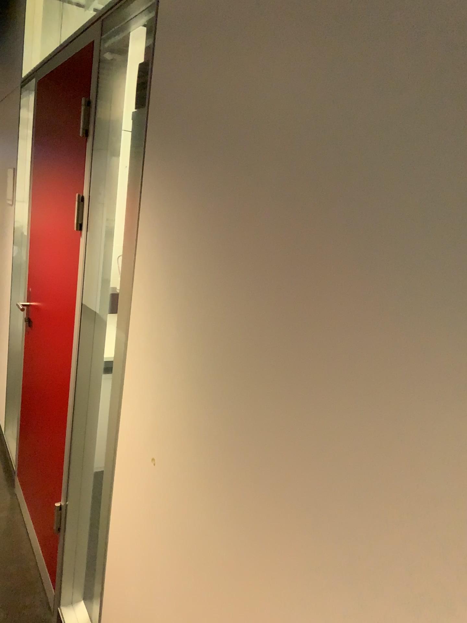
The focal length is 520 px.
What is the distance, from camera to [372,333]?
62 centimetres

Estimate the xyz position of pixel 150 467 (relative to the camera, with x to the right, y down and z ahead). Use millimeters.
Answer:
(-190, 377, 1200)

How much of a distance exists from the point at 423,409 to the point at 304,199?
0.33m

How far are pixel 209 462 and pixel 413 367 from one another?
0.51 meters

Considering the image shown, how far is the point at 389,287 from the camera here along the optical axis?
0.59 m

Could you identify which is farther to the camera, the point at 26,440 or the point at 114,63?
the point at 26,440

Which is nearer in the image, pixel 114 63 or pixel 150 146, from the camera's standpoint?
pixel 150 146

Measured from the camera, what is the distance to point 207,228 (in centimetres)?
98

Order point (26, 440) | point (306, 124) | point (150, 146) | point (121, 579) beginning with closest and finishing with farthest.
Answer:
point (306, 124), point (150, 146), point (121, 579), point (26, 440)

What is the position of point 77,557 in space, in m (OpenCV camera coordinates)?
(-0.58, 0.94, 1.93)

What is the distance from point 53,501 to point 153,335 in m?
1.33

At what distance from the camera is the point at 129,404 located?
134 centimetres

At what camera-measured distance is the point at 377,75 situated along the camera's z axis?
0.62 meters

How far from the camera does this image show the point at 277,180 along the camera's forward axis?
0.79 meters

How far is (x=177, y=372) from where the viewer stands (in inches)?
42.4

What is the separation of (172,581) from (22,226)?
8.35ft

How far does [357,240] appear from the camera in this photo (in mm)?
638

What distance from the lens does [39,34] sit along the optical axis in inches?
110

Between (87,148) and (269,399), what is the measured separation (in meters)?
1.22

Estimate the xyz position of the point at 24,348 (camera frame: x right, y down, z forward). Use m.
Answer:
(-1.18, 0.24, 2.93)

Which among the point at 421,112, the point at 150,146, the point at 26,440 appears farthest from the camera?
the point at 26,440

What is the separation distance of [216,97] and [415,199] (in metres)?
0.53
